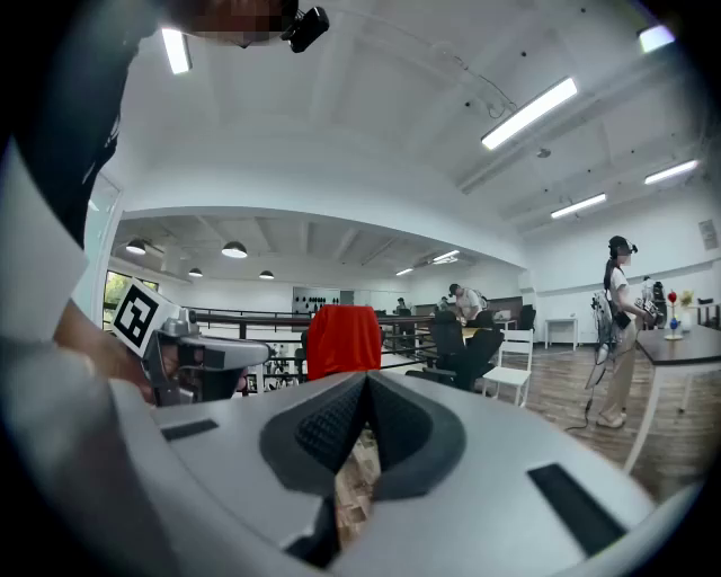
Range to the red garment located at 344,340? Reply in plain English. Estimated at 88 cm.
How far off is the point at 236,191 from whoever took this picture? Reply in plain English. Roughly 156 cm from the viewpoint.
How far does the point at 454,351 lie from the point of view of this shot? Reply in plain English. Depth: 200 cm.
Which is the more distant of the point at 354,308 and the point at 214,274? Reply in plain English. The point at 214,274 lies farther out.
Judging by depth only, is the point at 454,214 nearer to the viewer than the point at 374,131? No
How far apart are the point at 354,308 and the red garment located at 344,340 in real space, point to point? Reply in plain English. Best guess: 19 cm.
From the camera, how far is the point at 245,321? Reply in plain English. Roughly 148 cm.
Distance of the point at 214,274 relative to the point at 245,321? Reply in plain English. 640 cm
